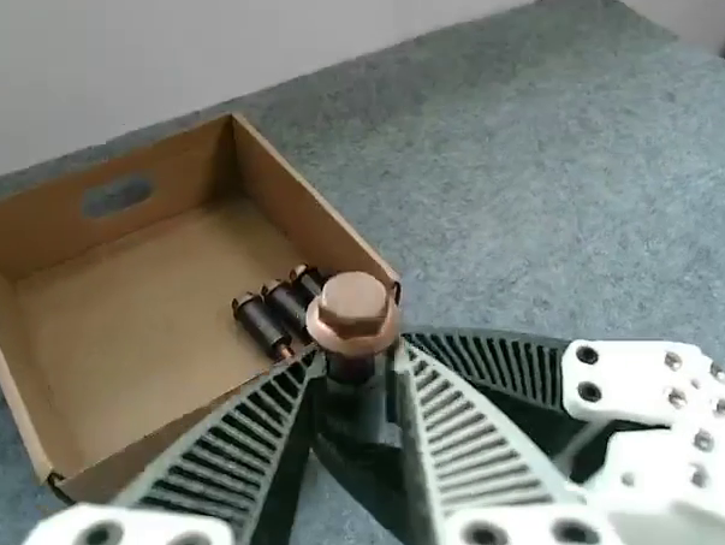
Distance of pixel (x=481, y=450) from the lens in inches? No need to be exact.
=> 4
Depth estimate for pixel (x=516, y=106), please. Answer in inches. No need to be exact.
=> 18
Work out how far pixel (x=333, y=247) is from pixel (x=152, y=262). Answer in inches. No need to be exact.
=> 5
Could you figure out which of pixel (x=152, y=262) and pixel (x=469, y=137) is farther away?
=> pixel (x=469, y=137)
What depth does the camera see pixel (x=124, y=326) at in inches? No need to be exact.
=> 13
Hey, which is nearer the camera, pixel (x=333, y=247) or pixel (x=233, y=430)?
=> pixel (x=233, y=430)
